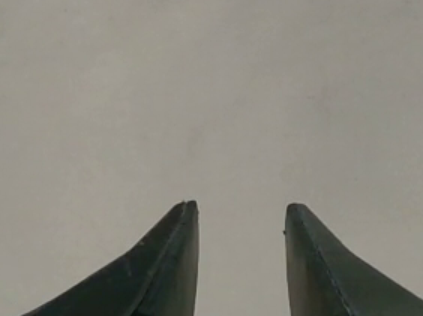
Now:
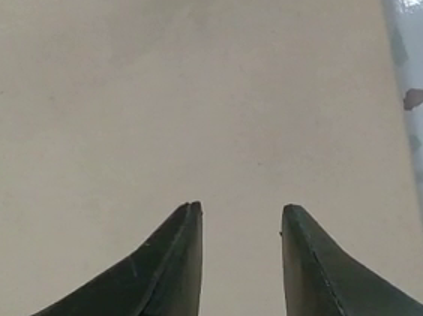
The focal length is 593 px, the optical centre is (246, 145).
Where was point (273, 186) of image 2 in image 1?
[322, 124]
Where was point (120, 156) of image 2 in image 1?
[173, 85]
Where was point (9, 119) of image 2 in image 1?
[72, 41]
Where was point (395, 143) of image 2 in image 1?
out of view
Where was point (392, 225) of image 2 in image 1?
out of view
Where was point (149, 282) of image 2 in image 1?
on the gripper
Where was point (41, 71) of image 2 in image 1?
out of view
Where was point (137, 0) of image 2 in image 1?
out of view
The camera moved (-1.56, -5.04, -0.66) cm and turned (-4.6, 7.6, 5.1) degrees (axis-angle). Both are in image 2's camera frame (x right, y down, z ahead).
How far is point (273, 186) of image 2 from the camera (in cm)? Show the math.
Match in image 1: (322, 124)
Lens distortion: small
Without the rotation = (322, 124) rotated by (4.6, -7.6, -5.1) degrees = (239, 73)
Disparity in y = 73 - 186 = -113 px
Pixels from centre = 73 - 145 = -72 px
Depth = (focal length * move down - pixels from centre * move ahead) / disparity = (593 * (-5.04) - (-72) * (-0.66)) / (-113) = (-2988.72 - 47.52) / (-113) = -3036.24 / (-113) = 26.9 cm
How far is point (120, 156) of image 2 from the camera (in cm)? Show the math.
Match in image 1: (173, 85)
Lens distortion: small
Without the rotation = (173, 85) rotated by (4.6, -7.6, -5.1) degrees = (83, 45)
Disparity in y = 45 - 156 = -111 px
Pixels from centre = 45 - 145 = -100 px
Depth = (focal length * move down - pixels from centre * move ahead) / disparity = (593 * (-5.04) - (-100) * (-0.66)) / (-111) = (-2988.72 - 66) / (-111) = -3054.72 / (-111) = 27.5 cm
